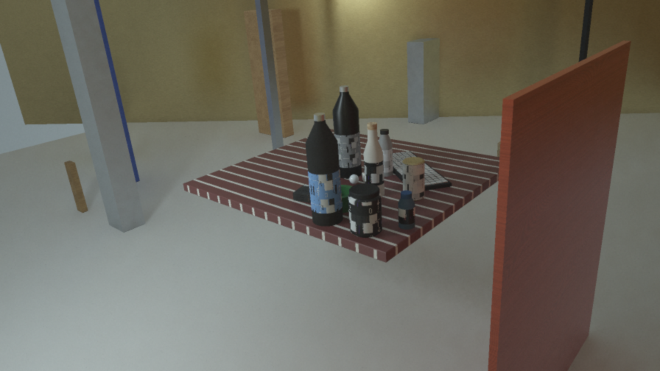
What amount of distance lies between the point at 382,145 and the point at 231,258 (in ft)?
3.994

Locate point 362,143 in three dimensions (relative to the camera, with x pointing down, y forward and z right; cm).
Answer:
(-17.8, 211.6, 13.4)

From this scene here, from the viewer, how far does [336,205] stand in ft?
4.599

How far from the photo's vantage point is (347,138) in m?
1.690

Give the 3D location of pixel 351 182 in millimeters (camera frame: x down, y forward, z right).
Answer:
(-9, 1689, 73)

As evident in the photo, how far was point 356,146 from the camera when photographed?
5.623 feet

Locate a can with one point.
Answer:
[414, 177]

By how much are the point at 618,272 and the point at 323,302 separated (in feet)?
4.247

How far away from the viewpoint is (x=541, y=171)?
109.4 centimetres

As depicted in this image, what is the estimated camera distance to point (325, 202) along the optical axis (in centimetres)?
138.6

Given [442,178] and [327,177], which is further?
[442,178]

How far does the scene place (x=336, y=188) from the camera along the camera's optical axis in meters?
1.388

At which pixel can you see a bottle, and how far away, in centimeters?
[347, 134], 168.6 centimeters

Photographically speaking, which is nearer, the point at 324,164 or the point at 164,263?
the point at 324,164

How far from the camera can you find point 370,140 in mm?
1524

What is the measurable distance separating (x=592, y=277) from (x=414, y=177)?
29.45 inches

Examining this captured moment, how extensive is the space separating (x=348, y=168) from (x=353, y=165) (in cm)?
1.8

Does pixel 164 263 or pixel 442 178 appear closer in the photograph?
pixel 442 178

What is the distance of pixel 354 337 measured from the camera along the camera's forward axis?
6.330ft
